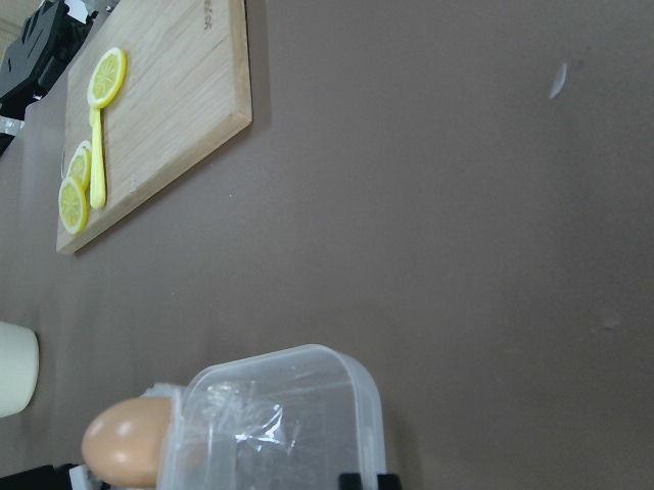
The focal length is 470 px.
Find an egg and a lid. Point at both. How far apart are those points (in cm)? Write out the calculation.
Egg: pixel (124, 439), depth ~ 21.8 cm
Lid: pixel (287, 419), depth ~ 21.6 cm
Gap across the image ~ 7.7 cm
Depth gap = 21.8 - 21.6 = 0.2 cm
Straight-line distance = sqrt(gap across the image**2 + depth gap**2) = sqrt(7.7**2 + 0.2**2) = 7.7 cm
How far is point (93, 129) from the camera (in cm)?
47.2
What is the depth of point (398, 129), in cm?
23.2
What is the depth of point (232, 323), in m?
0.300
